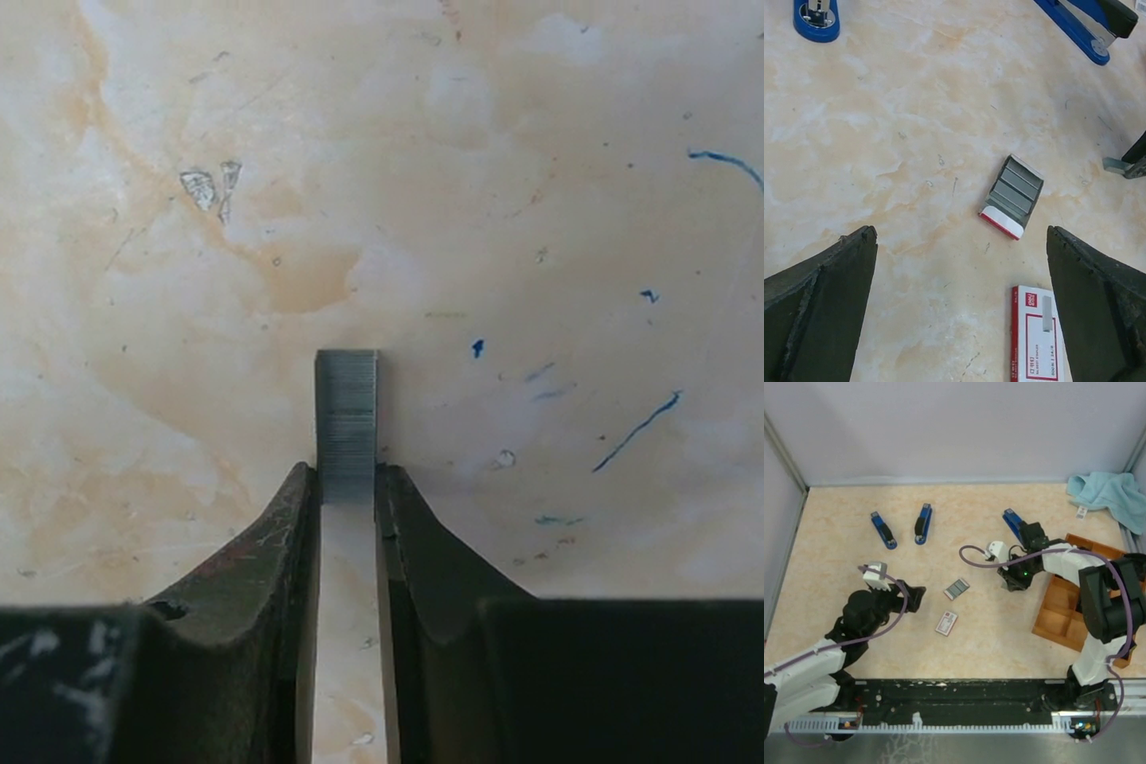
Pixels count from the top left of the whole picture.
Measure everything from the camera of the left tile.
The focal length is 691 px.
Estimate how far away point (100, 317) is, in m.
0.143
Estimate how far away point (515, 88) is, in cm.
12.6
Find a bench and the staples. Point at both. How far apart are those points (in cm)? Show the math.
Bench: pixel (733, 239), depth: about 13.3 cm
Staples: pixel (346, 417), depth: about 14.7 cm
Offset across the image: about 8.4 cm
Depth offset = 14.7 - 13.3 = 1.4 cm
Distance = sqrt(offset across the image^2 + depth offset^2) = sqrt(8.4^2 + 1.4^2) = 8.5 cm
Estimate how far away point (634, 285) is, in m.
0.137
